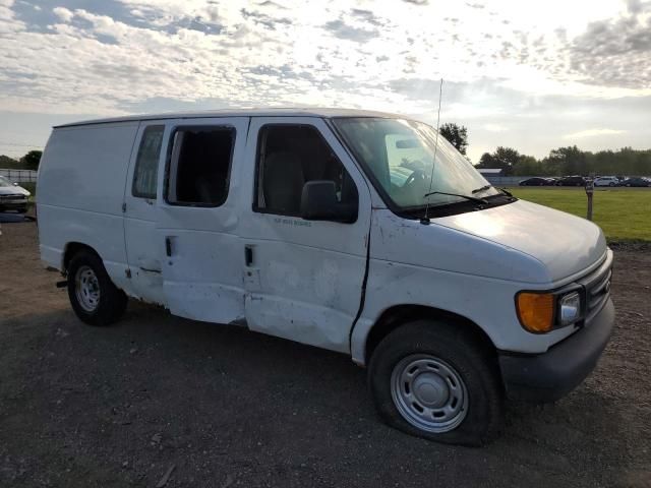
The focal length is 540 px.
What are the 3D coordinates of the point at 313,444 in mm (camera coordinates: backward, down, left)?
(-3584, 1331, 77)

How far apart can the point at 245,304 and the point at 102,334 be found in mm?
2268

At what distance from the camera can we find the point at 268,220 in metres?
4.12

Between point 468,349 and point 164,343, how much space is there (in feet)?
10.9

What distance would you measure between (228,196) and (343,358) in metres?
1.85

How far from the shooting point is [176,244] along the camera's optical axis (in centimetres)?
476

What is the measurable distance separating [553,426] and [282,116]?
3.01 metres

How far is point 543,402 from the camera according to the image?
3.20 meters

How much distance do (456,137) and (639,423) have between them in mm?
3877

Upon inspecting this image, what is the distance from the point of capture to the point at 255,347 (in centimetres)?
528

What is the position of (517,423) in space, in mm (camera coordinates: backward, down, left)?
(-3830, 1271, -1357)

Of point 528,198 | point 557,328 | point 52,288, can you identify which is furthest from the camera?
point 528,198

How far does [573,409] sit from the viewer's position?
403 centimetres

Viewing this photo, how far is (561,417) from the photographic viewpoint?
12.9 ft

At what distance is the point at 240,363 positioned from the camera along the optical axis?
492 centimetres

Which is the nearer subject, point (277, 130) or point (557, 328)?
point (557, 328)

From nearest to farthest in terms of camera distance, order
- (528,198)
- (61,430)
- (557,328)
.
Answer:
(557,328) < (61,430) < (528,198)

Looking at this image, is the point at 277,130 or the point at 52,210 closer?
the point at 277,130

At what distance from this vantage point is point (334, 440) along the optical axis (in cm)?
363

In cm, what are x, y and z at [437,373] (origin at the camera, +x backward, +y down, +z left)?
(-352, 84, -73)

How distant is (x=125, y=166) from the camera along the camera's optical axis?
5289 mm

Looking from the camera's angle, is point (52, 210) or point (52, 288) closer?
point (52, 210)

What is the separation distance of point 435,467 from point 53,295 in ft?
20.2
